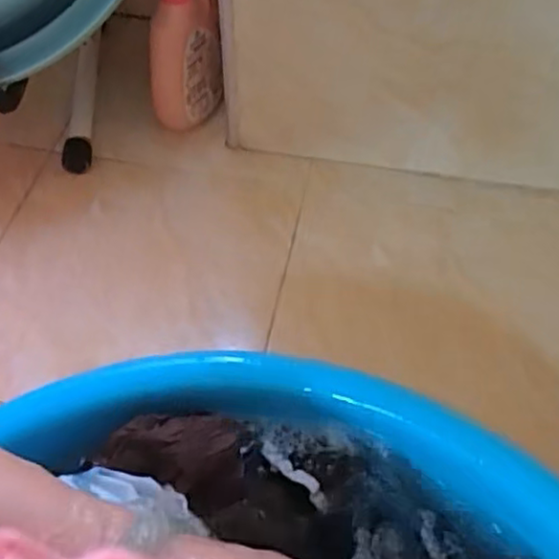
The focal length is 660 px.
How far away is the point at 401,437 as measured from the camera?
39.3 cm

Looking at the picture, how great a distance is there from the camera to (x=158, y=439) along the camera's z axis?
364mm

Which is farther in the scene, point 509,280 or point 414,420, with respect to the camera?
point 509,280

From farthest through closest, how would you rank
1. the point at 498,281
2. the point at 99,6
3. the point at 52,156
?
the point at 52,156 → the point at 498,281 → the point at 99,6

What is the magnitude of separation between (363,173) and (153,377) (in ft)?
1.336

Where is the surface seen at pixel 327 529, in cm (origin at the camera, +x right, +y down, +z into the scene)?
(2.5, 13.6, 38.3)

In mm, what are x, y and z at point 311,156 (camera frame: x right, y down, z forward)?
(35, -137, 732)

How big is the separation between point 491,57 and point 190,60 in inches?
12.01

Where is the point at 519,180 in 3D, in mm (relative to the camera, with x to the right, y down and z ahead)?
(247, -104, 704)

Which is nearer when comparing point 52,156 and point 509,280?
point 509,280

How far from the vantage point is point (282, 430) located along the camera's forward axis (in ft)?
1.333

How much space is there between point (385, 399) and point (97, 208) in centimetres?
41.6

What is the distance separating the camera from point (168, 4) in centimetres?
64.4

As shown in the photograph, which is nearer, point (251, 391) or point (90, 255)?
point (251, 391)

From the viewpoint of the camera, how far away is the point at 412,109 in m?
0.664

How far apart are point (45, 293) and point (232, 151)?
0.264m

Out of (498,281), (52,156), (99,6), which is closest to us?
(99,6)

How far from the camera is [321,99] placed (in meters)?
0.681

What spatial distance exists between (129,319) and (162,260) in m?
0.074

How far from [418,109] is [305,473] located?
16.16 inches

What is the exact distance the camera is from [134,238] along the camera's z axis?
2.212 feet

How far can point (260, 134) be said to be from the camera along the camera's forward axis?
733mm

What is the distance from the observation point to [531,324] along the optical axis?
0.633 metres
